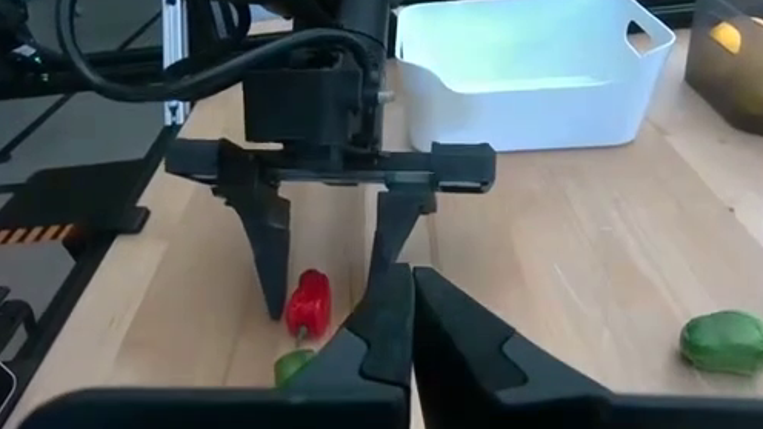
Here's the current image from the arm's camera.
Operator: To drag a cursor across this photo from the green pepper seen at column 729, row 342 to the red pepper seen at column 309, row 305, which way would you move the mouse, right or left? Format: JSON
Robot: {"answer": "left"}
Operator: To widen the gap between the red pepper seen at column 309, row 305 and the green pepper seen at column 729, row 342, which way in the picture should the red pepper seen at column 309, row 305 be slid, left or right? Format: JSON
Robot: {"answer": "left"}
